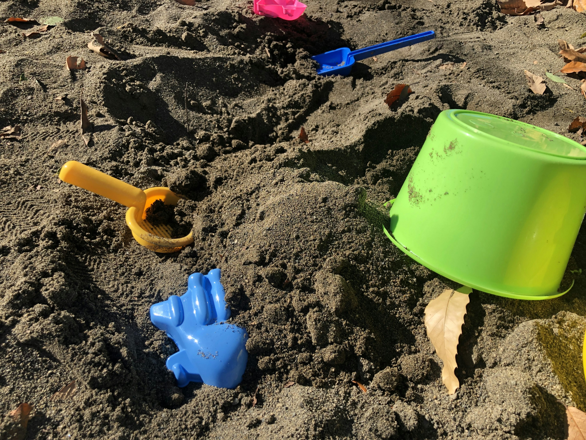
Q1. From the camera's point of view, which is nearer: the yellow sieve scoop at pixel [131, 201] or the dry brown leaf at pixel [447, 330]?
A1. dry brown leaf

